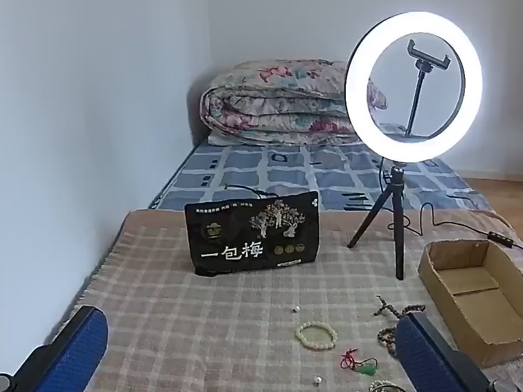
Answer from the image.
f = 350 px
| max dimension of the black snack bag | 23.4 centimeters. |
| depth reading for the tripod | 45.2 centimeters. |
